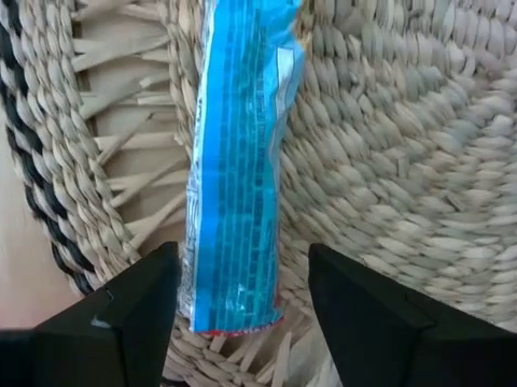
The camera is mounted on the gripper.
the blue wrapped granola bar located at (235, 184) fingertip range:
1 inch
